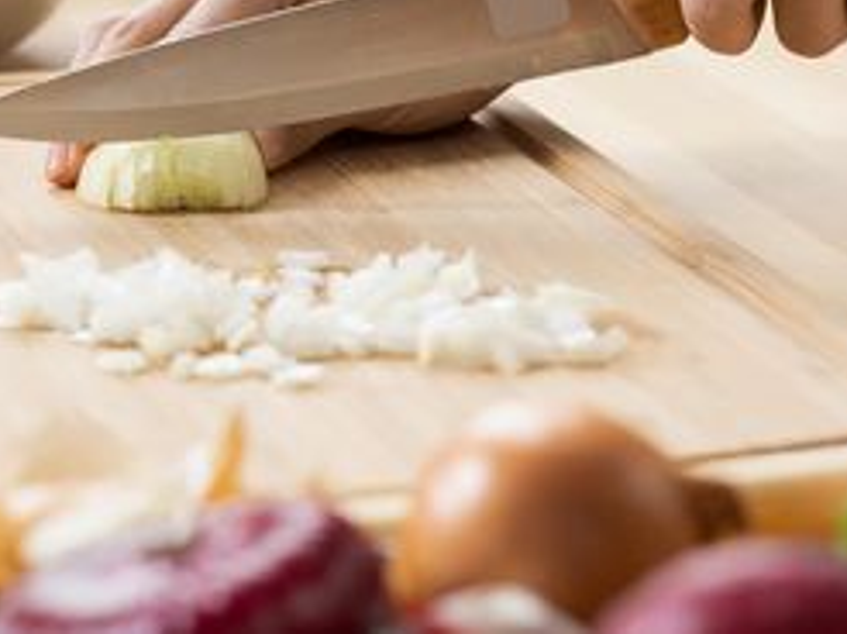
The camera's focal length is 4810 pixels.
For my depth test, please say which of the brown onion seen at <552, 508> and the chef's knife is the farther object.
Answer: The chef's knife lies farther out.
